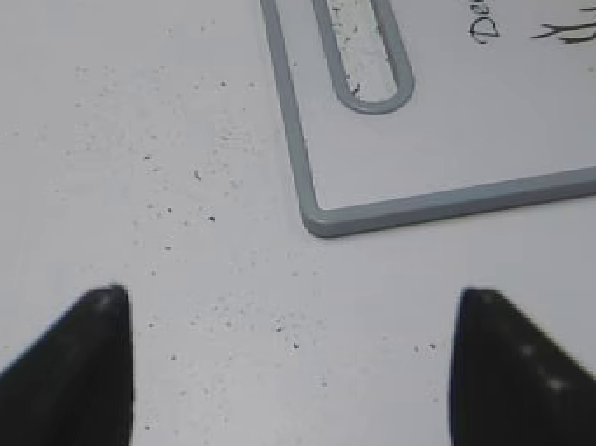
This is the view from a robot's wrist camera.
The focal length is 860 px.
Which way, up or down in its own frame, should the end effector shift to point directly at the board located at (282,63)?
down
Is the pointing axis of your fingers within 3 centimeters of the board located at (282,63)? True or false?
false
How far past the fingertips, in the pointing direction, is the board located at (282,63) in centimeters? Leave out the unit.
32.1
